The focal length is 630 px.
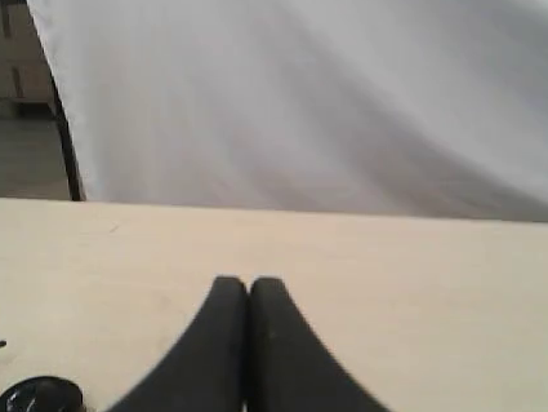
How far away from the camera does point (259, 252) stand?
0.65 metres

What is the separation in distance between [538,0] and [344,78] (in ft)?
1.07

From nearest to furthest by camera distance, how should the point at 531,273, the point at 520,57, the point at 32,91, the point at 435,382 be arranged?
the point at 435,382
the point at 531,273
the point at 520,57
the point at 32,91

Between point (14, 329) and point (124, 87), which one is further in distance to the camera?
point (124, 87)

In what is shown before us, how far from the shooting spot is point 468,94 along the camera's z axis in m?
1.12

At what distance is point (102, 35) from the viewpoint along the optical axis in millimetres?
1127

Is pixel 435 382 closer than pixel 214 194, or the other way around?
pixel 435 382

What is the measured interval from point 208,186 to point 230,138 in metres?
0.11

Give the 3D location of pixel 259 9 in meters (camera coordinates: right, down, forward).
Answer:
(-0.024, -0.342, 1.090)

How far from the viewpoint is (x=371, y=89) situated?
1.13 metres

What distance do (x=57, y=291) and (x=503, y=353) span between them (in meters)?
0.38

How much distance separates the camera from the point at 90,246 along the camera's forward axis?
67.6 centimetres

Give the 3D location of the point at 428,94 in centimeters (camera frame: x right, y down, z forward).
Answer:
(27.1, -19.6, 113.1)

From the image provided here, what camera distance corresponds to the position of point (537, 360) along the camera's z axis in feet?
1.57

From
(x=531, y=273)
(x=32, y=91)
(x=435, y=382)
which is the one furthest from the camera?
(x=32, y=91)

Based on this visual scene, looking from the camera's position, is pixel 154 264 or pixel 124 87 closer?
pixel 154 264

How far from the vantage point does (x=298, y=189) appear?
1.24 meters

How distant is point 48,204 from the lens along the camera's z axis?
0.79m

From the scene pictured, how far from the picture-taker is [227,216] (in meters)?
0.73

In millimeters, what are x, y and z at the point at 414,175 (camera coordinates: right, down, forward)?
(259, -58, 1194)

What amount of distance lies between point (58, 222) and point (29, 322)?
212 mm

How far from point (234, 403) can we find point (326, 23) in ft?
3.53

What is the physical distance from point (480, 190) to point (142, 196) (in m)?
0.64
